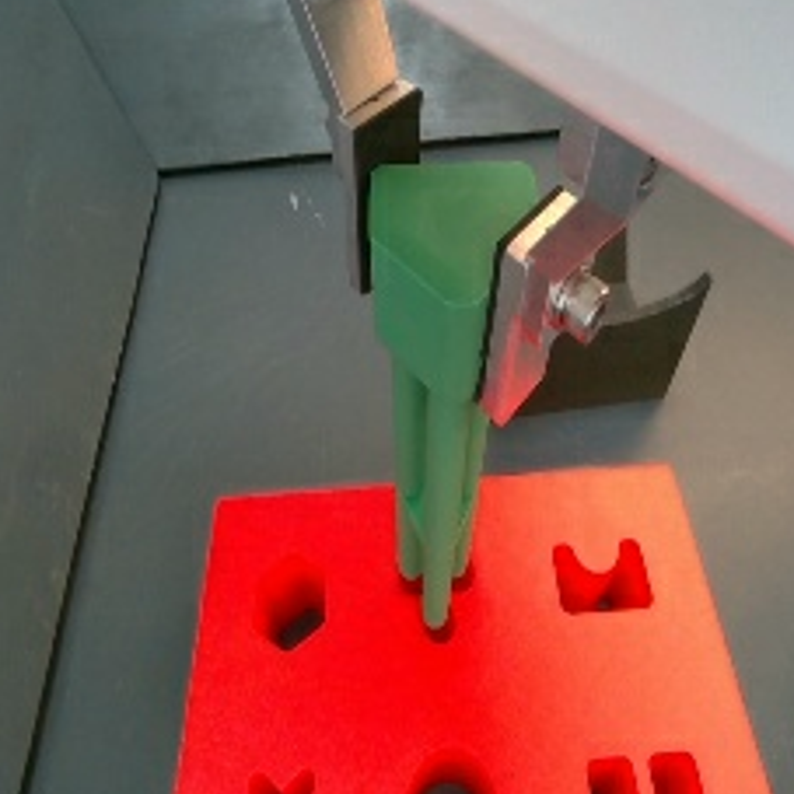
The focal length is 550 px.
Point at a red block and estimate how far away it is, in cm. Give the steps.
Position in the image: (582, 687)
Endpoints: (194, 669), (729, 669)
Span in pixels = 729 − 194 = 535 px
True span ≈ 22.9 cm
Distance from the camera = focal length × true span ÷ span in pixels = 550 × 22.9 ÷ 535 = 23.5 cm
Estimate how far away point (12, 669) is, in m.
0.269
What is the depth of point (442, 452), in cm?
15.7
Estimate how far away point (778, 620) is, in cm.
29.1
